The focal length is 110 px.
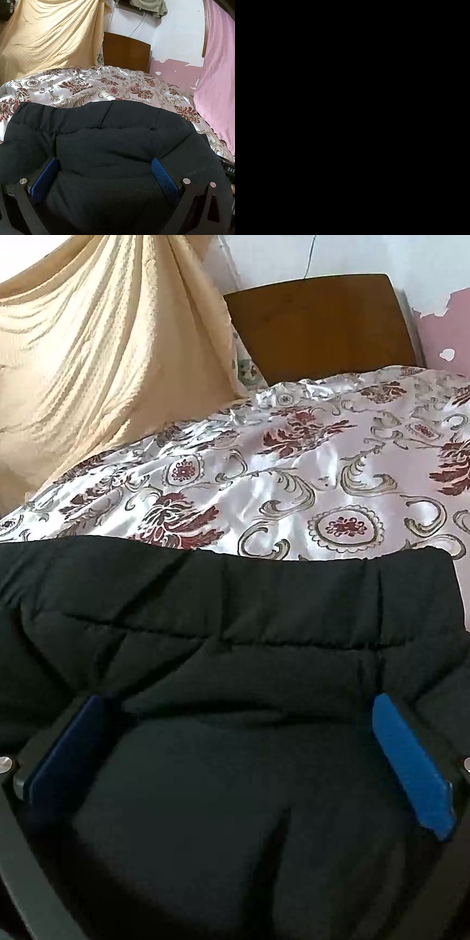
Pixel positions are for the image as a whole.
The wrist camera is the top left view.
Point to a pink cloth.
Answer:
(224, 81)

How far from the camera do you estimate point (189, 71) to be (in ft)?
3.064

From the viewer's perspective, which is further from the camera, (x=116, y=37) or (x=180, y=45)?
(x=116, y=37)

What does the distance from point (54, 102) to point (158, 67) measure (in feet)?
4.920

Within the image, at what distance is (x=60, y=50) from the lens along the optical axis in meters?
0.727

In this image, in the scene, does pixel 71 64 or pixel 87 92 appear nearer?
pixel 87 92

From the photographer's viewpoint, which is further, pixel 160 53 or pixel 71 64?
pixel 160 53

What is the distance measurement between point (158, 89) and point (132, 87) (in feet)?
1.076

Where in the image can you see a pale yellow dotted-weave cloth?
(48, 36)

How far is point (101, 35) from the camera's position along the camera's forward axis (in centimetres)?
107.2

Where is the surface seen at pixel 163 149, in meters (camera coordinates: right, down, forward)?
(0.065, 0.042, 0.140)

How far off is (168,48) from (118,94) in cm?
125.0

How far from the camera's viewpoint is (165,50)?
1.202 metres

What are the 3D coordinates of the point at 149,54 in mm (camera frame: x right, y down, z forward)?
(498, -948, 1421)

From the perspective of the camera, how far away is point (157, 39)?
129.7cm

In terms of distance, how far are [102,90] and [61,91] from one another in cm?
17.2

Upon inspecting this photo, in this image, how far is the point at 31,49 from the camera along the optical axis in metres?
0.566

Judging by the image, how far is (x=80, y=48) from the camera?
2.924ft

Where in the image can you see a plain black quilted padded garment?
[106, 145]

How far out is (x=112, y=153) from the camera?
0.133m
